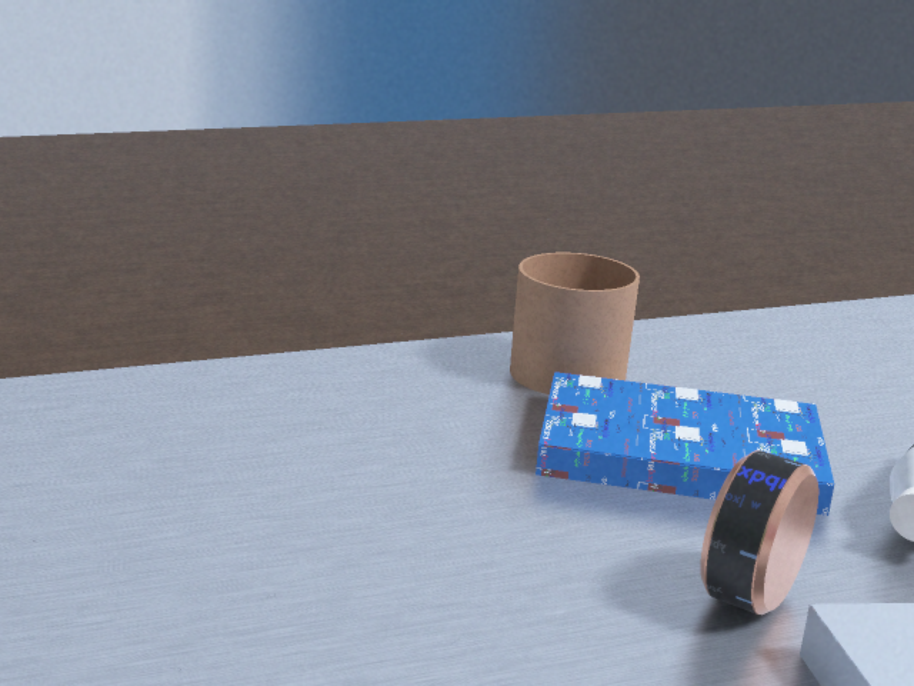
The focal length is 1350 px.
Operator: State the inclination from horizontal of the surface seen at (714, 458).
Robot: 0 degrees
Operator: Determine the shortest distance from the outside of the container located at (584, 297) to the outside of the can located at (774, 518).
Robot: 9.2 inches
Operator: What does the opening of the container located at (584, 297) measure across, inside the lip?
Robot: 3.3 inches
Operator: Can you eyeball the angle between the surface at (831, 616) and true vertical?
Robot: 89 degrees
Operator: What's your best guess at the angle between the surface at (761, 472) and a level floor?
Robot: 15 degrees
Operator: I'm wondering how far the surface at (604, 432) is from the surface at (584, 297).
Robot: 4.7 inches
